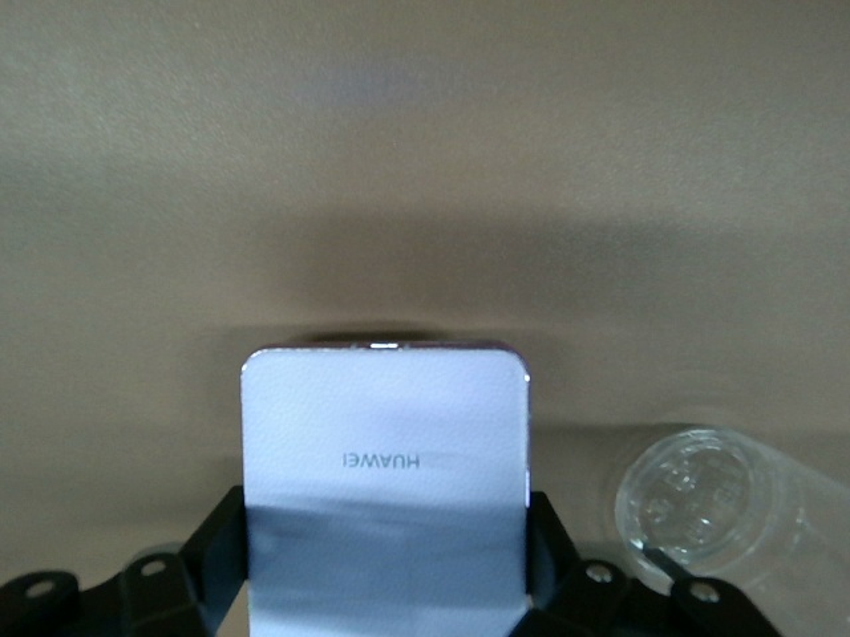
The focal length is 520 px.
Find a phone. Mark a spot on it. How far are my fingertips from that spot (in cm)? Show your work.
Where the fingertips would meet: at (394, 507), depth ≈ 16.4 cm
Phone: at (388, 447), depth ≈ 12.9 cm
Ahead = object depth - fingertip depth = 12.9 - 16.4 = -3.5 cm
Right of the fingertips ≈ 0.1 cm
Down from the fingertips ≈ -2.8 cm
Distance = sqrt(ahead^2 + right^2 + down^2) = sqrt((-3.5)^2 + 0.1^2 + (-2.8)^2) = 4.5 cm
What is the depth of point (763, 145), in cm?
16.0
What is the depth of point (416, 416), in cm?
12.8
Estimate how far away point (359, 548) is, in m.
0.13
